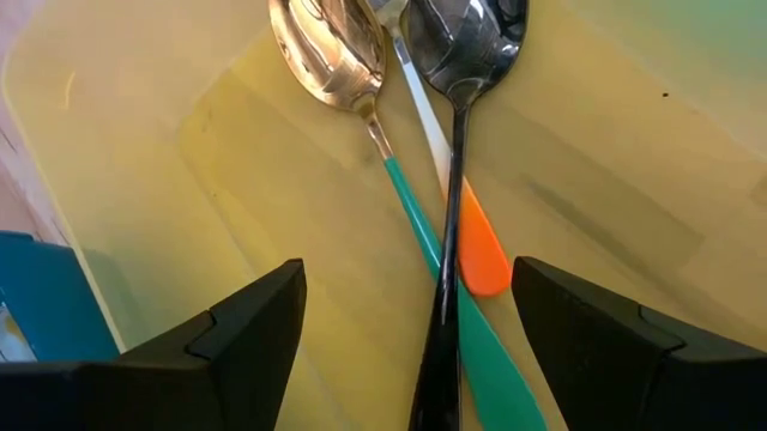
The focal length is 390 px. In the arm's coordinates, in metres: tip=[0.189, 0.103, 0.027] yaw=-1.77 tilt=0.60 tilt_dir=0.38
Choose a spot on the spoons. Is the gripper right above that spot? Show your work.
Spoons: pixel (444, 143)
Spot straight below the gripper: (444, 276)
Error right in the picture ~ 0.000 m
Error up in the picture ~ 0.051 m
Picture right, in the arm's axes = (cos(yaw), sin(yaw)) = (cos(-1.77), sin(-1.77)) = (-0.198, -0.980)
Picture up, in the arm's axes = (-sin(yaw), cos(yaw)) = (0.980, -0.198)
Move = error right * picture right + error up * picture up = 0.000 * (-0.198, -0.980) + 0.051 * (0.980, -0.198) = (0.050, -0.010) m
New position = tip + move = (0.189, 0.103) + (0.050, -0.010) = (0.239, 0.093) m
Length of the move = sqrt(0.050**2 + (-0.010)**2) = 0.051 m
Lined up (within 0.02 m)? 0.051 >= 0.02, so no
